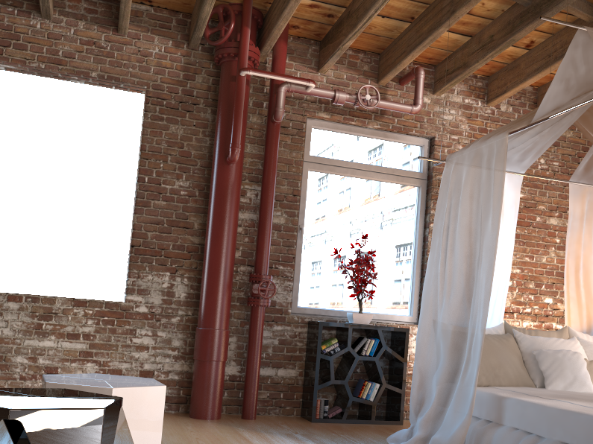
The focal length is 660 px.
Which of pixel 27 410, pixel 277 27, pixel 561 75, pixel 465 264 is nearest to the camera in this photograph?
pixel 27 410

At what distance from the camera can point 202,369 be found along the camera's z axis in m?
5.17

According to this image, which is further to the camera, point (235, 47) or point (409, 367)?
point (409, 367)

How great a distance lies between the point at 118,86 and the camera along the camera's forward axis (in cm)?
569

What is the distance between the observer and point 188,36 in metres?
5.77

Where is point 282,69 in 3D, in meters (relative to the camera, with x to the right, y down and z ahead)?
(-0.13, -1.29, 5.72)

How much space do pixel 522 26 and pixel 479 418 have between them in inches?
117

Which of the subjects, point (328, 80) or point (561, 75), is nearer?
point (561, 75)

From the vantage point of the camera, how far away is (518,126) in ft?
13.8

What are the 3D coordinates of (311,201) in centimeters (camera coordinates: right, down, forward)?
(13, -18, 602)

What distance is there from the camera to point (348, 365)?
560 cm

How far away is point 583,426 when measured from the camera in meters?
3.21

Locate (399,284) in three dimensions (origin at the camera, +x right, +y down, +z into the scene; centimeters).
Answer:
(97, 59, 618)

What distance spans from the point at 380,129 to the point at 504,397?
10.2ft

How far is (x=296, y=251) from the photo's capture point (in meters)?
5.90

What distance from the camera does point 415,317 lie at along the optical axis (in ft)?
20.2

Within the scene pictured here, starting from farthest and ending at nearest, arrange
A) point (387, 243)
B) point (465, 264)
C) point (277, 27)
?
point (387, 243) → point (277, 27) → point (465, 264)

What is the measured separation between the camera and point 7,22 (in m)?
5.35

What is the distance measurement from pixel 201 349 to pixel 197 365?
14 centimetres

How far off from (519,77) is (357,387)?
3.17m

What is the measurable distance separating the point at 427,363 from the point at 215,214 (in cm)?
205

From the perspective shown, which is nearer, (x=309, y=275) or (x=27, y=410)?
(x=27, y=410)

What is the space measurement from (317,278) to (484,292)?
2129mm
